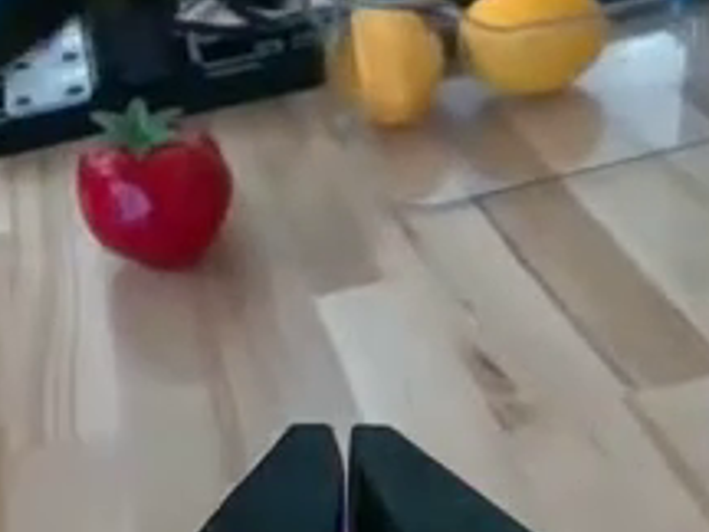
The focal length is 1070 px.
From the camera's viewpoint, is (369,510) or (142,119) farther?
(142,119)

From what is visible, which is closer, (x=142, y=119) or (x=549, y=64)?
(x=142, y=119)

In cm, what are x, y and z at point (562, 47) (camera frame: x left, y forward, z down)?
(-10.3, 54.7, -10.9)

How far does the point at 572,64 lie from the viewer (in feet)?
1.831

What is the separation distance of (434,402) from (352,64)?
0.676 ft

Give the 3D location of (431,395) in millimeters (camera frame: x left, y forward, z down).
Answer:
(-27, 394, 48)

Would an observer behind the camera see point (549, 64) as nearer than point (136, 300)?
No

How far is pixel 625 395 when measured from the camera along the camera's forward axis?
38.5 centimetres

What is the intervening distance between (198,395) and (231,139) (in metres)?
0.211

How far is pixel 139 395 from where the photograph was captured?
0.408 metres

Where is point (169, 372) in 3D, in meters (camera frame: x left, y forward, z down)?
(0.074, 0.418, 0.042)

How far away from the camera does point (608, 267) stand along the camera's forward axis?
1.477 feet

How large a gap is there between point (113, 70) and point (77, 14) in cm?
30.8

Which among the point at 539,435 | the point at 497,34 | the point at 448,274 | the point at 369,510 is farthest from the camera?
the point at 497,34

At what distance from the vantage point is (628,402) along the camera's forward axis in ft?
1.252

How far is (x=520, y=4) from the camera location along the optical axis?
54.6 cm

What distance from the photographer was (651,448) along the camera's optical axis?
362 mm

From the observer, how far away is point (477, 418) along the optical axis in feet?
1.252

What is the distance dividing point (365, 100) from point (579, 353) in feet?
0.619

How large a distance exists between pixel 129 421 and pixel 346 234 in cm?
14.4

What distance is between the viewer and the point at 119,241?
1.512 feet

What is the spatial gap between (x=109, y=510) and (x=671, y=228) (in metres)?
0.265

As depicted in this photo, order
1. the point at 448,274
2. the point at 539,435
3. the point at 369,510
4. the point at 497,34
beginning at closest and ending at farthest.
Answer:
the point at 369,510 < the point at 539,435 < the point at 448,274 < the point at 497,34
